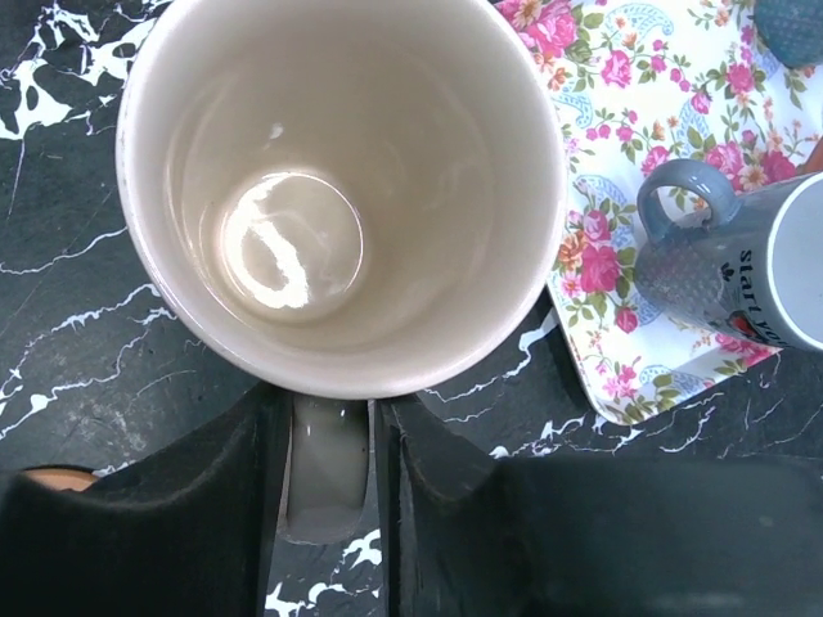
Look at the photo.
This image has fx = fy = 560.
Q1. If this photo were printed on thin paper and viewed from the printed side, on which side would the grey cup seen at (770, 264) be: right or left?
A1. right

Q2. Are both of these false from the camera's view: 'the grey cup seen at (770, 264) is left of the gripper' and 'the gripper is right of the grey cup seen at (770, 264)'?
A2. yes

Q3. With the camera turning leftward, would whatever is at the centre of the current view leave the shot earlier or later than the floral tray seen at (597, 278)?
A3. later

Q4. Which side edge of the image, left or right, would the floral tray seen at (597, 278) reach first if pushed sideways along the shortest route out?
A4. right

